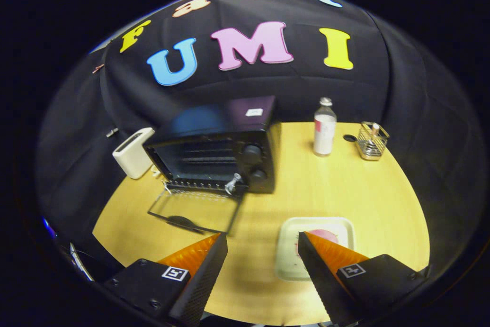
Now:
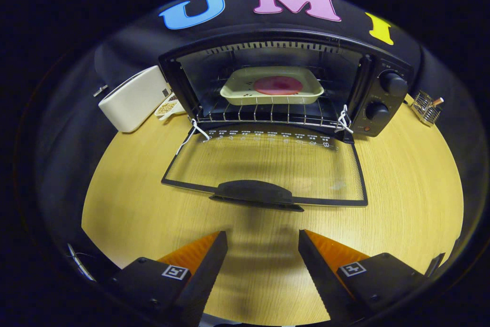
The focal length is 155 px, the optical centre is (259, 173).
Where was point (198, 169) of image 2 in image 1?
[168, 209]
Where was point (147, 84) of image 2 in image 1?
hidden
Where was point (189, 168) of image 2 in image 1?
[164, 209]
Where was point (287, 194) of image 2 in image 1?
[192, 224]
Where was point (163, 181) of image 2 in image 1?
[148, 213]
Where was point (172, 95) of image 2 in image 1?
hidden
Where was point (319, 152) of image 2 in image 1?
[229, 203]
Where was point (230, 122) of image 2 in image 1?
[181, 185]
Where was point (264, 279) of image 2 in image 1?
hidden
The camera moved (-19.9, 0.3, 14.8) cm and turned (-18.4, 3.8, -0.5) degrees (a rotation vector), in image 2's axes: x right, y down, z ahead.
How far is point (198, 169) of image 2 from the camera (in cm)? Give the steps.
In image 1: (168, 209)
Lens distortion: too large to triangulate
Depth by eye ≈ 24.5 cm
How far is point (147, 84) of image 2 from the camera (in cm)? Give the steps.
In image 1: hidden, so can't triangulate
Depth by eye ≈ 28.0 cm
